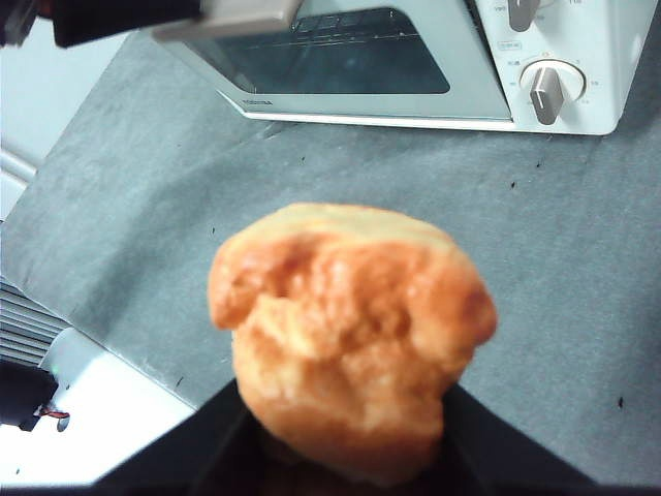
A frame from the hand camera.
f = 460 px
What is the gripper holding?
A piece of bread

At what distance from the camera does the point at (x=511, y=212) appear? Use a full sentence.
From the lens, the point at (x=511, y=212) is about 343 millimeters away.

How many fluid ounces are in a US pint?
There are 16 US fluid ounces in a US pint.

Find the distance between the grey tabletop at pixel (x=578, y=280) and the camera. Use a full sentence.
The range from the camera to the grey tabletop at pixel (x=578, y=280) is 300 millimeters.

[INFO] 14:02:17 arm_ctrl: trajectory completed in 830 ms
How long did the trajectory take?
830 ms

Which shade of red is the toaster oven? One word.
White

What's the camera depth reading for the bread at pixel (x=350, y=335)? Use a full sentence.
Measured from the camera, the bread at pixel (x=350, y=335) is 73 millimeters away.

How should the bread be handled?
Grip it gently so it doesn't get squashed or torn.

